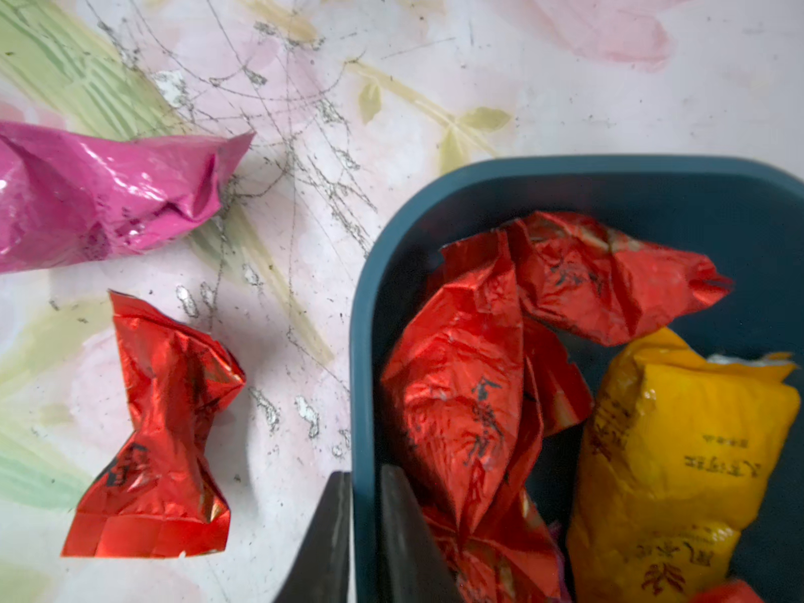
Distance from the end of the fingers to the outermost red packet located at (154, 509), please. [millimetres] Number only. 86
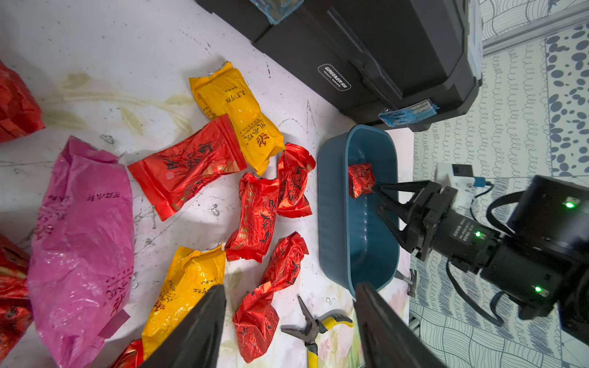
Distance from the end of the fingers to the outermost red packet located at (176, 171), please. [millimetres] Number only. 155
